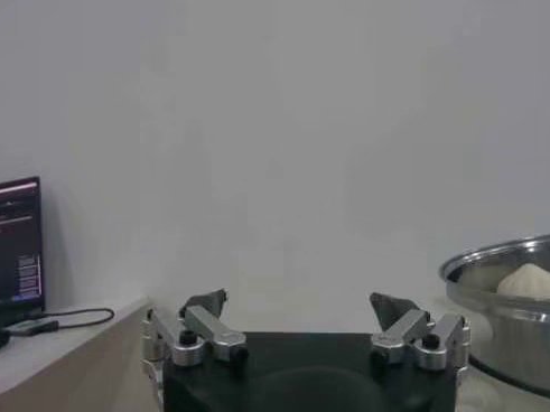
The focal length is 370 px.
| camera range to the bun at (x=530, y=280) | 42.4 centimeters |
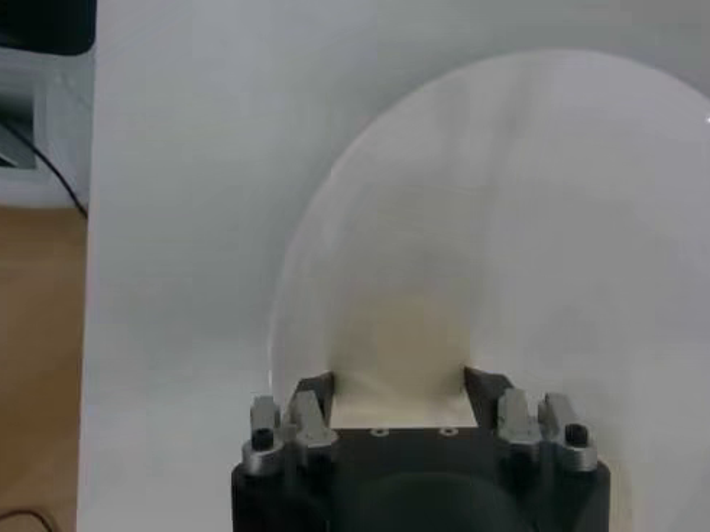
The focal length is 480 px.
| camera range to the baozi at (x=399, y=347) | 26.3 centimeters |
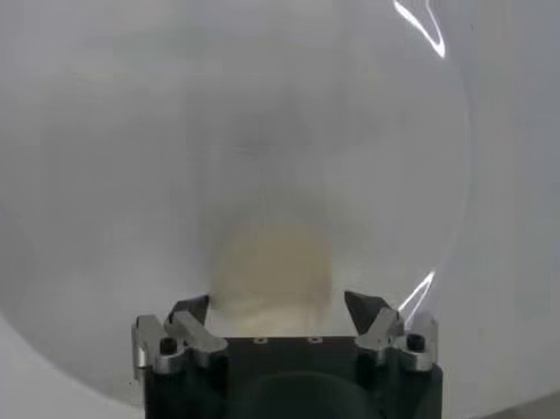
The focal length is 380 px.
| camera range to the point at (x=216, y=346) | 14.8 centimeters |
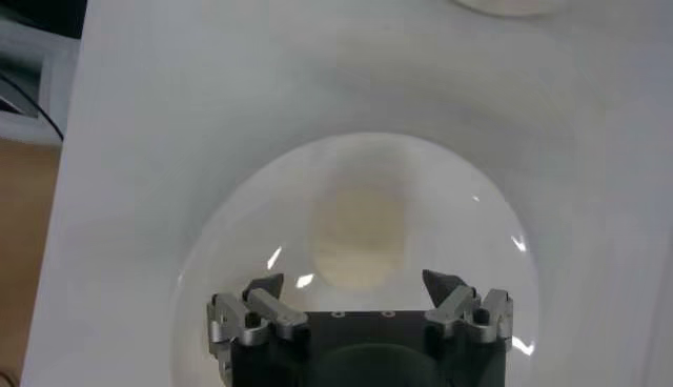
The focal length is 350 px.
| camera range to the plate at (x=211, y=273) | 25.7 centimeters |
